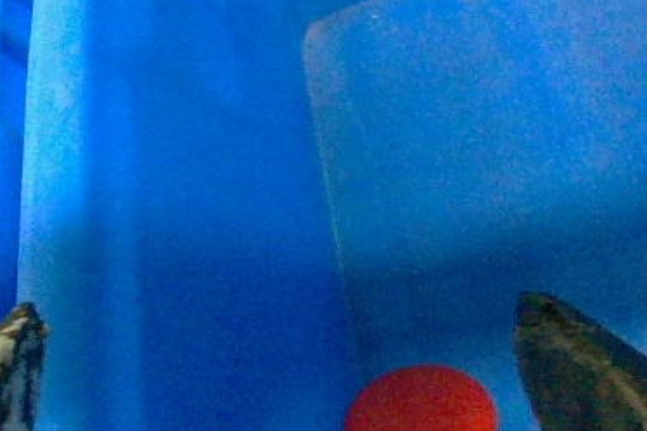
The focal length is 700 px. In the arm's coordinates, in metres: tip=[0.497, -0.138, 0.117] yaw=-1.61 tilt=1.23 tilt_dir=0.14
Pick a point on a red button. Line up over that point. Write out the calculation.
Red button: at (422, 430)
Where the gripper would land: (379, 411)
Offset right in the picture ~ 0.007 m
Offset up in the picture ~ -0.005 m
Picture right, in the arm's axes = (cos(yaw), sin(yaw)) = (cos(-1.61), sin(-1.61)) = (-0.039, -0.999)
Picture up, in the arm's axes = (-sin(yaw), cos(yaw)) = (0.999, -0.039)
Move = offset right * picture right + offset up * picture up = 0.007 * (-0.039, -0.999) + (-0.005) * (0.999, -0.039) = (-0.005, -0.007) m
Target = tip + move = (0.497, -0.138) + (-0.005, -0.007) = (0.492, -0.145) m
Distance to move = sqrt((-0.005)**2 + (-0.007)**2) = 0.009 m
Already lined up (within 0.02 m)? 0.009 < 0.02, so yes
